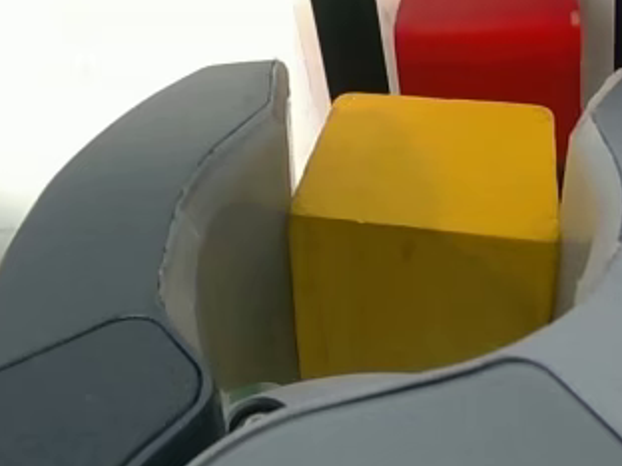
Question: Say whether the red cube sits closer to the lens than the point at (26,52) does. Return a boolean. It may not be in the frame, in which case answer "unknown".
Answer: True

